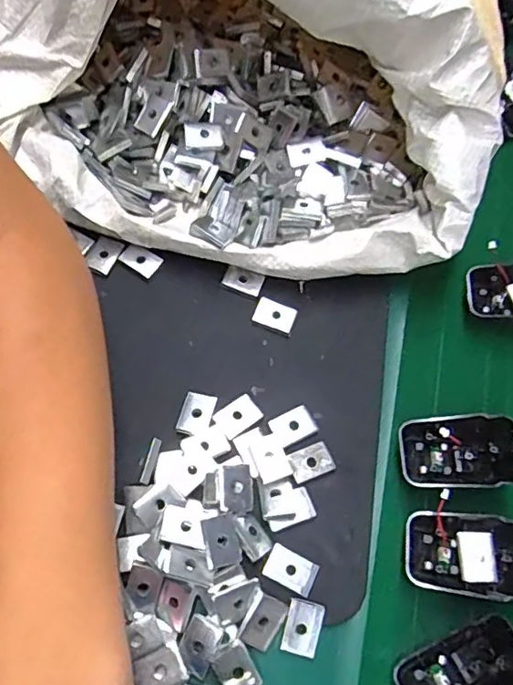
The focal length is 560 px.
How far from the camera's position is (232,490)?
1.083 feet

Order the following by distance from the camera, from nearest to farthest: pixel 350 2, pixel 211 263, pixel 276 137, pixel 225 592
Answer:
pixel 225 592 → pixel 350 2 → pixel 211 263 → pixel 276 137

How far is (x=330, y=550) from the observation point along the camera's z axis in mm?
334

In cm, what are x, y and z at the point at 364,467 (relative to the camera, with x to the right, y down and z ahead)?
(6.7, 8.1, 36.3)

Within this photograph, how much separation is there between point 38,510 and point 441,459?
262 mm

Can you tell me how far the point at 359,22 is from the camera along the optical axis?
35.8 cm

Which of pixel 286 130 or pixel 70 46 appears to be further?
pixel 286 130

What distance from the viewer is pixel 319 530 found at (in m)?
0.338

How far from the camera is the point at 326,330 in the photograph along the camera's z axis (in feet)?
1.323

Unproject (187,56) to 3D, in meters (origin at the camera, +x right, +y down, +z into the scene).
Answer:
(-0.056, -0.221, 0.445)

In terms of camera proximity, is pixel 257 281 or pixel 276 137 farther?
pixel 276 137

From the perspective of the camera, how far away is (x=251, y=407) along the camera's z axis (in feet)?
1.195

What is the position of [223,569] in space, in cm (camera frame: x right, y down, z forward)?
(-1.9, 12.9, 31.2)

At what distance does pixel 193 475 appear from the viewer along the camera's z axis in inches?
13.19

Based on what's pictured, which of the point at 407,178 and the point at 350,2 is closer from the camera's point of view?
the point at 350,2

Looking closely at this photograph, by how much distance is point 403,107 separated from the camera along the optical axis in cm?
39.5

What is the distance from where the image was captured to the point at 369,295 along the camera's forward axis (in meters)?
0.422

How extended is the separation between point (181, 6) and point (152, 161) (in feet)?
0.493

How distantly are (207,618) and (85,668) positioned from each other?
0.404 ft

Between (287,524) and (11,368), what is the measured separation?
0.623 feet

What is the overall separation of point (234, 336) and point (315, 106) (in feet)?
0.643

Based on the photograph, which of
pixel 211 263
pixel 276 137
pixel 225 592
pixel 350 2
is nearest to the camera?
pixel 225 592

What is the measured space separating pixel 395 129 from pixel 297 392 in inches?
8.85
